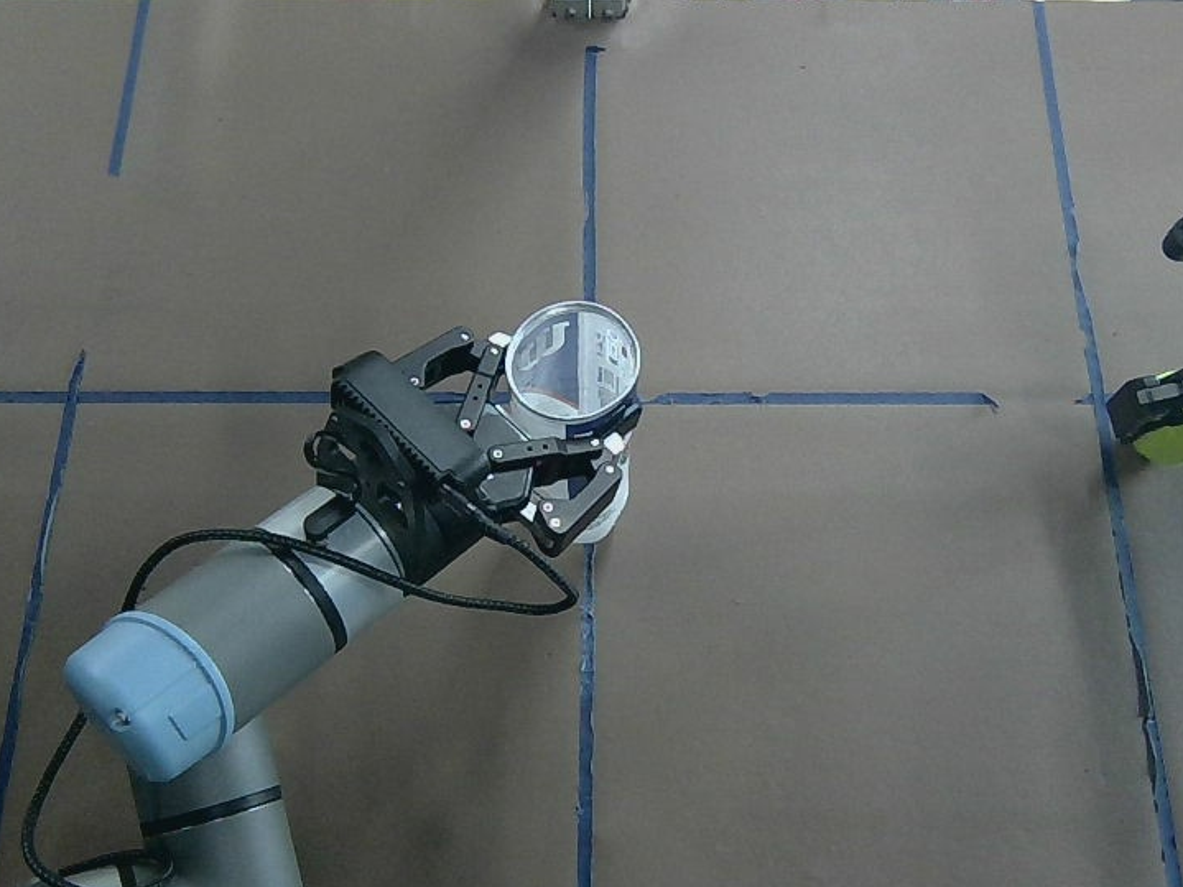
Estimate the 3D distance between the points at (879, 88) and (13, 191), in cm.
74.7
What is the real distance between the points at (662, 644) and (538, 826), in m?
0.15
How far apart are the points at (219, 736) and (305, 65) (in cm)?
70.8
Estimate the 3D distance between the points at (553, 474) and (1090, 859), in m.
0.45
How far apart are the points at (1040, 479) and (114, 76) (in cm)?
84.6
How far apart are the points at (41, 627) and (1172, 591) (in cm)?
82.2
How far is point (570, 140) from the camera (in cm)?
98.2
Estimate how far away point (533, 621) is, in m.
0.83
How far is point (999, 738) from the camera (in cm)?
80.3
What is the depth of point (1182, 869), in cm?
77.4
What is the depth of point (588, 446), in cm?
65.0
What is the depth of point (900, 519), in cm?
86.5
